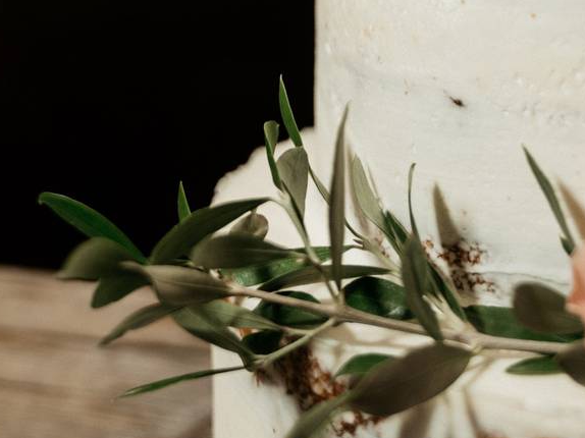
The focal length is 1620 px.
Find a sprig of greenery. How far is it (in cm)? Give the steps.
Location: (288, 317)
Opposite edges: (40, 199), (578, 337)
Apparent size = sqrt((578 - 40)^2 + (337 - 199)^2) = 555 px
Actual size: about 14.0 cm
Distance from the camera = focal length * actual size / apparent size = 1620 * 14.0 / 555 = 40.9 cm
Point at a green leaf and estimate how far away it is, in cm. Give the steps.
Location: (337, 204)
Opposite edges: (337, 289), (346, 108)
Apparent size = sqrt((346 - 337)^2 + (289 - 108)^2) = 181 px
Actual size: about 4.4 cm
Distance from the camera = focal length * actual size / apparent size = 1620 * 4.4 / 181 = 39.4 cm
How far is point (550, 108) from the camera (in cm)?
39.6
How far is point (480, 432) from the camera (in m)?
0.40
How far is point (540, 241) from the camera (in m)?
0.41
